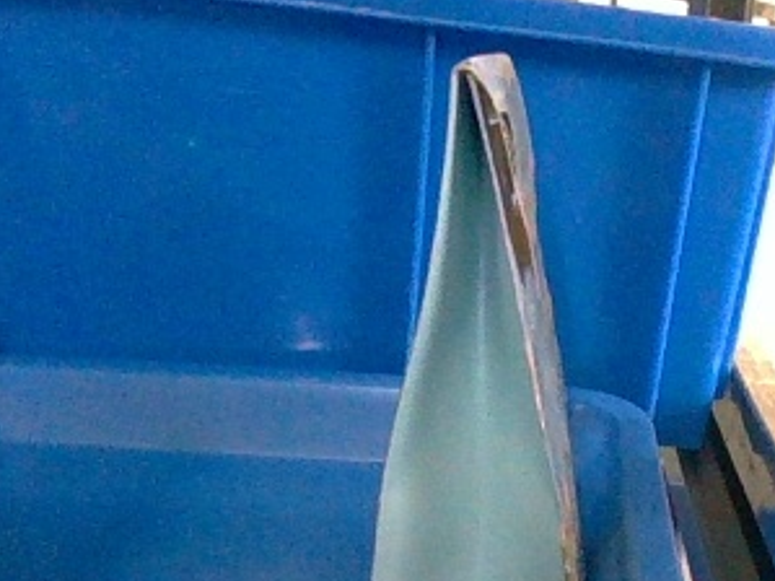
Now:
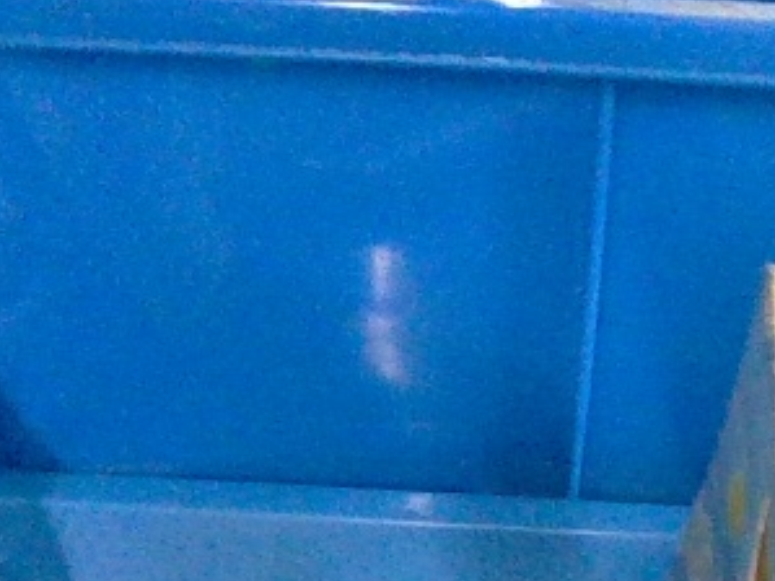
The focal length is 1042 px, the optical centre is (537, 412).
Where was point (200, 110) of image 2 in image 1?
[154, 45]
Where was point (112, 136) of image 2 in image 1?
[89, 62]
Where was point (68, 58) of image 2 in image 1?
[67, 2]
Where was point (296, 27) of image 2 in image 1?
out of view
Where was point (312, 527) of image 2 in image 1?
[202, 391]
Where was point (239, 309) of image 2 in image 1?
[164, 208]
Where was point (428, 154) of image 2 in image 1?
[309, 84]
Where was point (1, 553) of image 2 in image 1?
out of view
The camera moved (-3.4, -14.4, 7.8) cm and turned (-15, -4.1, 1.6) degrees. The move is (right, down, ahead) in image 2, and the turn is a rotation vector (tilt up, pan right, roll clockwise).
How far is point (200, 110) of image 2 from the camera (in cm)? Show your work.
Same point in image 1: (154, 45)
Lens distortion: small
Corrected for the turn = (154, 45) rotated by (15, 4.1, -1.6) degrees = (175, -274)
Shift in y = -274 - 110 = -384 px
Pixels from centre = -274 - 412 = -686 px
Depth = (focal length · move down - pixels from centre · move ahead) / shift = (1042 · (-14.4) - (-686) · 7.8) / (-384) = (-15004.8 - (-5350.8)) / (-384) = -9654 / (-384) = 25.1 cm
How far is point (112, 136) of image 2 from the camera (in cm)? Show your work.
Same point in image 1: (89, 62)
Lens distortion: small
Corrected for the turn = (89, 62) rotated by (15, 4.1, -1.6) degrees = (108, -248)
Shift in y = -248 - 136 = -384 px
Pixels from centre = -248 - 412 = -660 px
Depth = (focal length · move down - pixels from centre · move ahead) / shift = (1042 · (-14.4) - (-660) · 7.8) / (-384) = (-15004.8 - (-5148)) / (-384) = -9856.8 / (-384) = 25.7 cm
